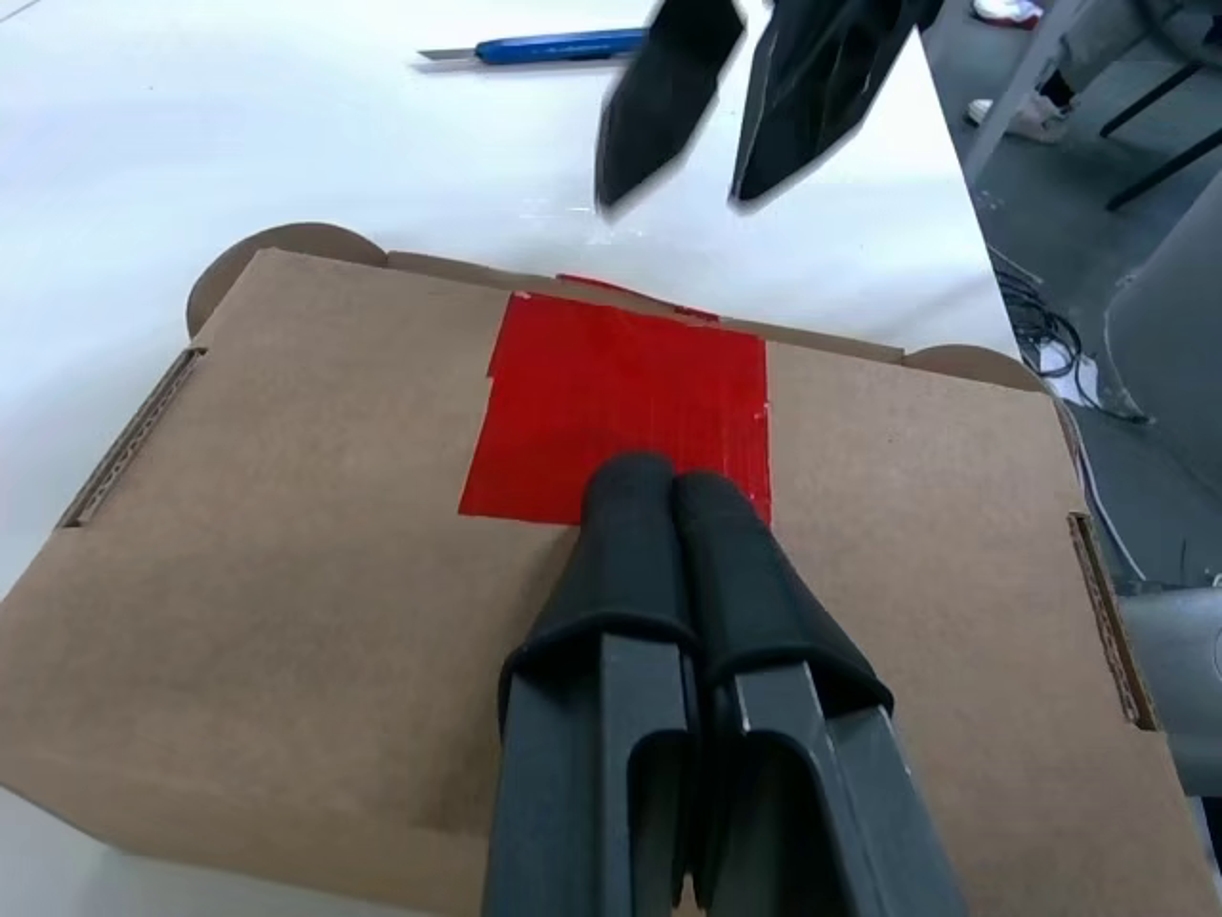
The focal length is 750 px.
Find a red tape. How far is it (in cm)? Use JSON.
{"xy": [629, 402], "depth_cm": 12.3}
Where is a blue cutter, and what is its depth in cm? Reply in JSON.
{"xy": [554, 44], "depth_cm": 32.5}
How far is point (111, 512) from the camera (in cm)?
10.0
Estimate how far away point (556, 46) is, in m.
0.325
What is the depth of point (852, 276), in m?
0.268
